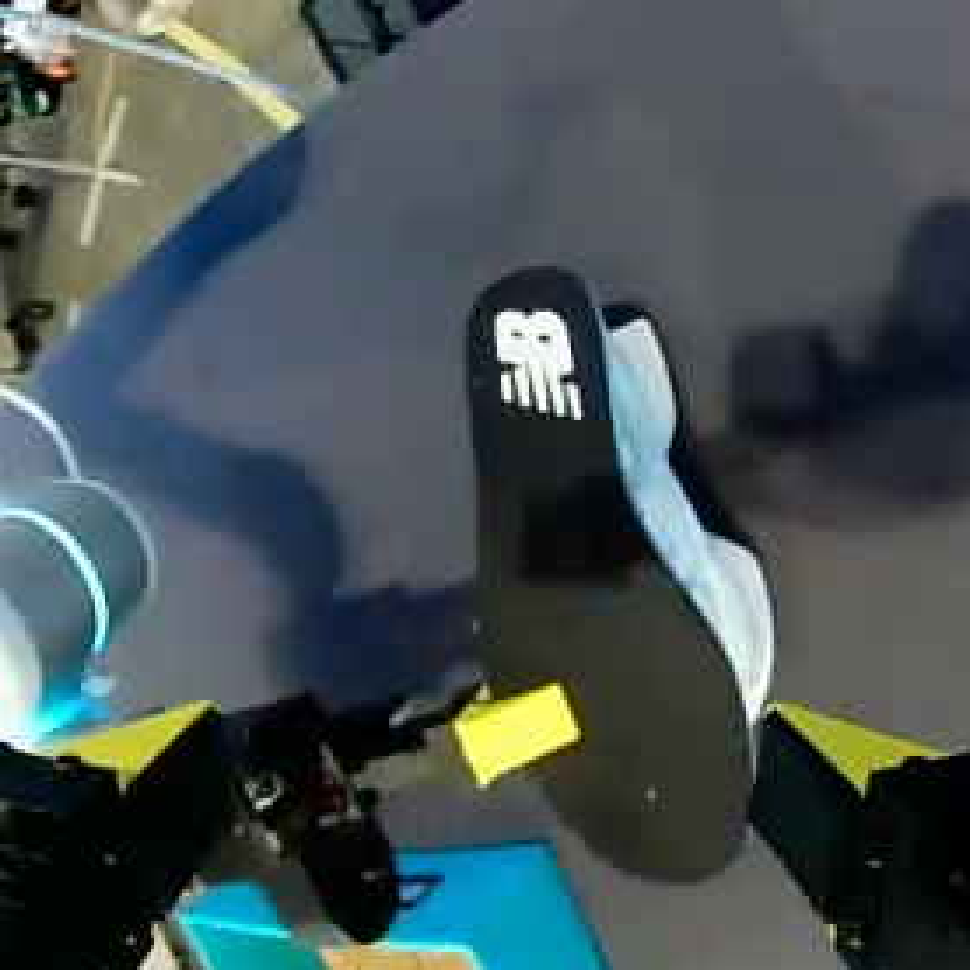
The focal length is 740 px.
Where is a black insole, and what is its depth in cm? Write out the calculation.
Location: (583, 611)
Edges: (480, 622), (658, 557)
Size in the image = sqrt((658 - 480)^2 + (622 - 557)^2) = 189 px
Real size ≈ 6.9 cm
Distance = focal length * real size / size in the image = 740 * 6.9 / 189 = 27.0 cm
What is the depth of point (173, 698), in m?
0.740
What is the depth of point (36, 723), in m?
0.306
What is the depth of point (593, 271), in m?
0.489
